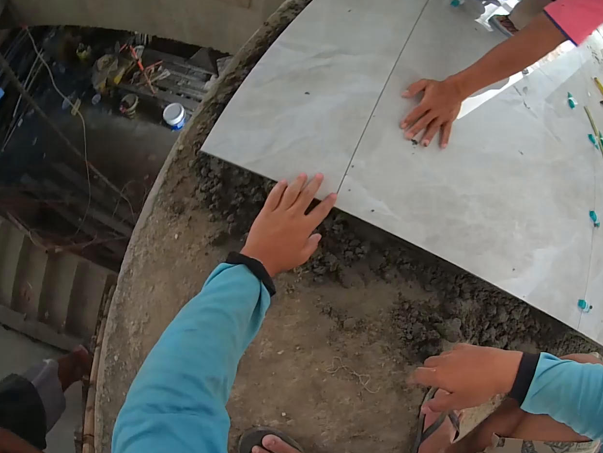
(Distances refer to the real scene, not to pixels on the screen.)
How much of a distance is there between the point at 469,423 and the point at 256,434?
0.489 meters

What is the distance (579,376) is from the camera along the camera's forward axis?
7.46 inches

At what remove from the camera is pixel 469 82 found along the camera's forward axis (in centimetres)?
49.4

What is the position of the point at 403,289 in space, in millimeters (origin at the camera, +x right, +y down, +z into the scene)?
(194, 120, 541)

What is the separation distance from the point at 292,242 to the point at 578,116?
109.1 cm

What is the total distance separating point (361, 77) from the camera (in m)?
0.527

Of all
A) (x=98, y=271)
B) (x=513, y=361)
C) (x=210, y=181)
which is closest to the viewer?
(x=513, y=361)

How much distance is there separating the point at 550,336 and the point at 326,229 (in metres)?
0.692

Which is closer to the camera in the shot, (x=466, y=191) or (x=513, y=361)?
(x=513, y=361)

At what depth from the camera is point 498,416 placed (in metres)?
0.319

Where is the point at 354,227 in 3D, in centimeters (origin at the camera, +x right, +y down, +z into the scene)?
(9.2, 0.2, 51.5)

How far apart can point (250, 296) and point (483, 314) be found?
1.704ft

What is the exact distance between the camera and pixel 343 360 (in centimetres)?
49.8

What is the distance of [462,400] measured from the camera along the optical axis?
0.267 meters

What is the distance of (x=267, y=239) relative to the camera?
40.6cm

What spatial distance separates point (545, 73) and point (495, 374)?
100.2 centimetres

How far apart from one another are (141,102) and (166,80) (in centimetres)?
44.1

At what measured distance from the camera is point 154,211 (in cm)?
49.0

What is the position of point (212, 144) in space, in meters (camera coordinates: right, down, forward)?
(-0.150, -0.135, 0.464)

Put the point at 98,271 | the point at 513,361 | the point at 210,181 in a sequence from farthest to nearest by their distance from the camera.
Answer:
the point at 98,271 > the point at 210,181 > the point at 513,361

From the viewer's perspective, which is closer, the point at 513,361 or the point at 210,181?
the point at 513,361

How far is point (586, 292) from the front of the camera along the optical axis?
1.823 ft
